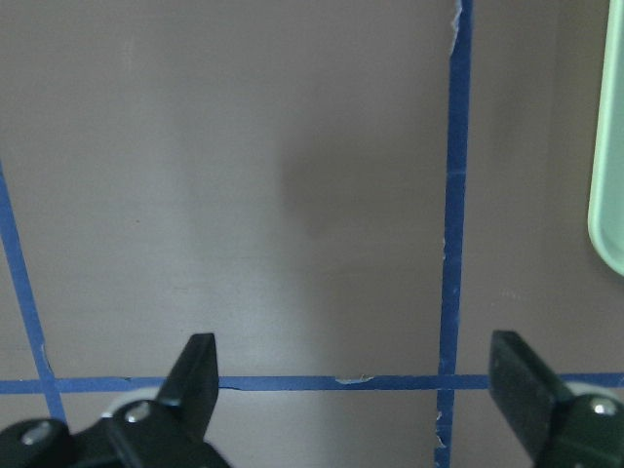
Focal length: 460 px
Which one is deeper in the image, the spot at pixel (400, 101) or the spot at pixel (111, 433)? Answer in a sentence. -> Of the spot at pixel (111, 433) and the spot at pixel (400, 101), the one with the larger depth is the spot at pixel (400, 101).
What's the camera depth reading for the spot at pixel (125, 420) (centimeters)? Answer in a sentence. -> The z-distance from the camera to the spot at pixel (125, 420) is 9.5 centimetres.
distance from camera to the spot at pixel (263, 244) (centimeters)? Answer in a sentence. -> In this image, the depth of the spot at pixel (263, 244) is roughly 24.1 centimetres.
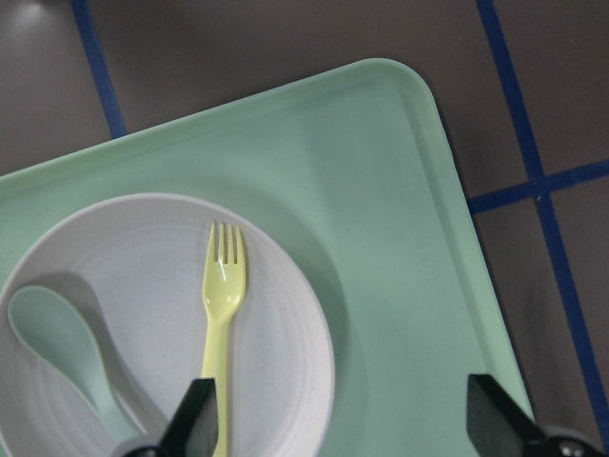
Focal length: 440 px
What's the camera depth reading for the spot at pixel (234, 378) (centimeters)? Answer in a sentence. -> The z-distance from the camera to the spot at pixel (234, 378) is 26.3 centimetres.
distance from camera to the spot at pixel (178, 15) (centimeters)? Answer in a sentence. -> In this image, the depth of the spot at pixel (178, 15) is roughly 27.2 centimetres.
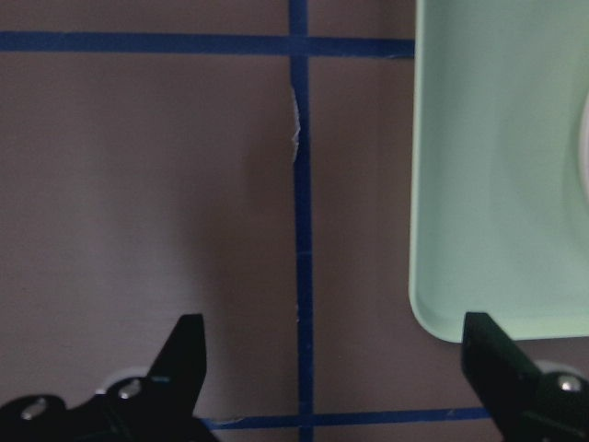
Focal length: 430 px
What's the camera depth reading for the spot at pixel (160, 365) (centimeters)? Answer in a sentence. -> The z-distance from the camera to the spot at pixel (160, 365) is 11.1 centimetres.
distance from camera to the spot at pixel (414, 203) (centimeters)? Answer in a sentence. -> In this image, the depth of the spot at pixel (414, 203) is roughly 24.2 centimetres.
